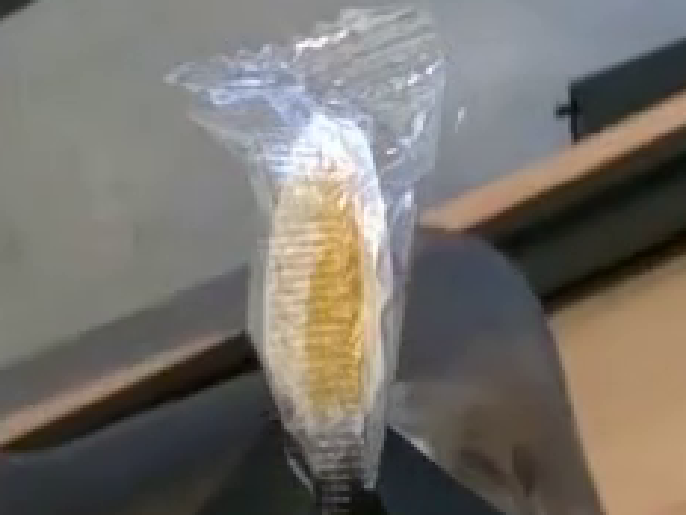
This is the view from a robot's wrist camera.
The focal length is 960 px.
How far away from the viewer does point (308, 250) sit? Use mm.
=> 105 mm from the camera.
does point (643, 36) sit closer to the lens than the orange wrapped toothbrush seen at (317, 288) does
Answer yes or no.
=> No.
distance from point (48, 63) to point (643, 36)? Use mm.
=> It comes to 860 mm.
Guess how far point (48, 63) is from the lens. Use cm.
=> Approximately 147.0 cm.
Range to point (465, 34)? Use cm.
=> Point (465, 34) sits about 132.0 cm away.
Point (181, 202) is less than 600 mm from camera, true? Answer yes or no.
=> No.
